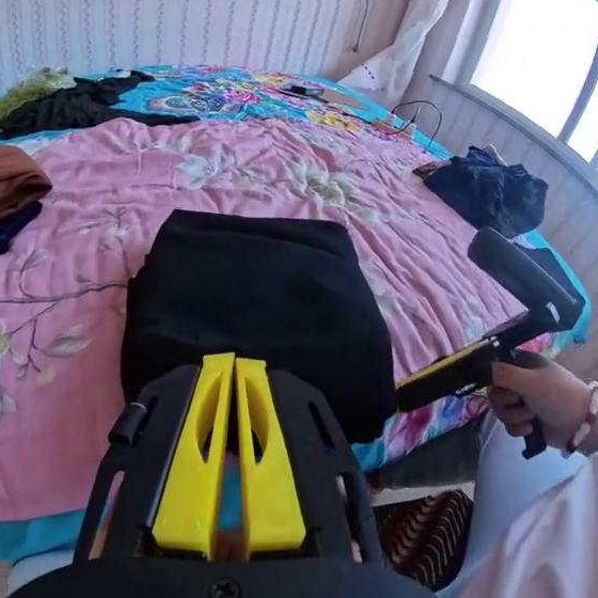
Question: I'd like to know the distance between the spot at pixel 4,450 and the pink flowered quilt at pixel 41,367. In m, please. Reply in plain English. Write "not visible" for anything that's not in the picture.
Answer: distance from the spot at pixel 4,450 to the pink flowered quilt at pixel 41,367 is roughly 0.095m

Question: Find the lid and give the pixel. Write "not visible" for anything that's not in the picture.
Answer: not visible

Question: Estimate the distance between the camera and the spot at pixel 440,545. In m, please. Reply in plain English.
Answer: In camera coordinates, the spot at pixel 440,545 has a depth of 0.286m.

